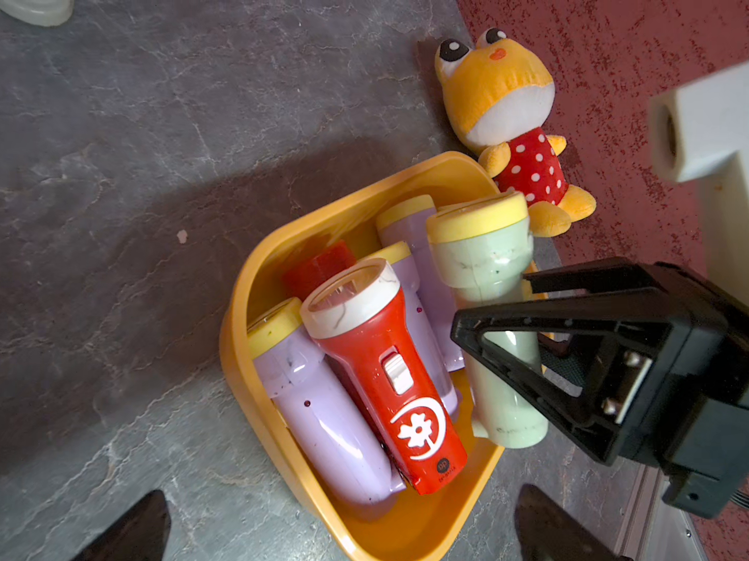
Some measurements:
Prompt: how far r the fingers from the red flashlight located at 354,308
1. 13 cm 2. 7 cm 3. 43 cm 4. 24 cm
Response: 2. 7 cm

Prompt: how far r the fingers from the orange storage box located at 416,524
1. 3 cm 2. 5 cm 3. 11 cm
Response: 3. 11 cm

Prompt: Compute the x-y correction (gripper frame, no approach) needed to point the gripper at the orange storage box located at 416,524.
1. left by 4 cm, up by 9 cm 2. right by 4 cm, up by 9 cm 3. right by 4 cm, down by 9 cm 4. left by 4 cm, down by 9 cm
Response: 3. right by 4 cm, down by 9 cm

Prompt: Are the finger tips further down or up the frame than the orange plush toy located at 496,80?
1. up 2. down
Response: 2. down

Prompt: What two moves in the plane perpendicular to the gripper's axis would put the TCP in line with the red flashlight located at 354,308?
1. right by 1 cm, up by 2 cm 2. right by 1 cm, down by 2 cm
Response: 1. right by 1 cm, up by 2 cm

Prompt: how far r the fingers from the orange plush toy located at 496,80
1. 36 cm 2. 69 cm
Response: 1. 36 cm

